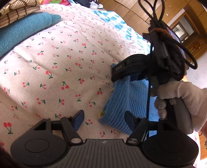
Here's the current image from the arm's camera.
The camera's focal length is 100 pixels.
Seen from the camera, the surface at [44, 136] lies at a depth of 6 cm.
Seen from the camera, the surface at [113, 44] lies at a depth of 37 cm.
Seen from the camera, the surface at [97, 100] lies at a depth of 19 cm.
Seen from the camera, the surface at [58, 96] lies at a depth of 14 cm.
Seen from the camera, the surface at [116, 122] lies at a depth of 16 cm.
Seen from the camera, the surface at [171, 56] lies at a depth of 10 cm.
